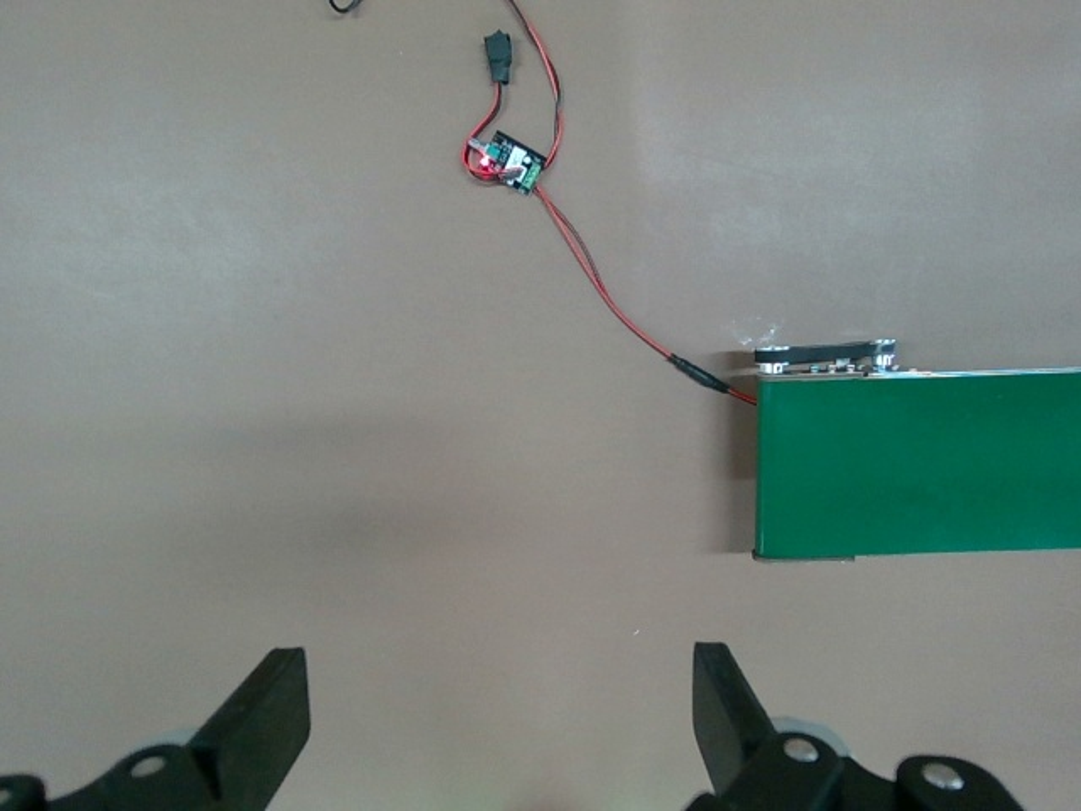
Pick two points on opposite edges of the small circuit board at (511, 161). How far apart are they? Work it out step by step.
Real span ≈ 5.1 cm
Endpoints: (485, 147), (538, 177)
Apparent span = sqrt((538 - 485)^2 + (177 - 147)^2) = 61 px
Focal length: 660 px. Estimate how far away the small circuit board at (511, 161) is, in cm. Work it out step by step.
Distance = focal length * real span / apparent span = 660 * 5.1 / 61 = 55.2 cm
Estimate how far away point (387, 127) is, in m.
0.559
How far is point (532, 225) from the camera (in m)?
0.571
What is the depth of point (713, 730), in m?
0.132
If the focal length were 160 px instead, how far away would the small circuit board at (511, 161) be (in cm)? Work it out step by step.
Distance = focal length * real span / apparent span = 160 * 5.1 / 61 = 13.4 cm
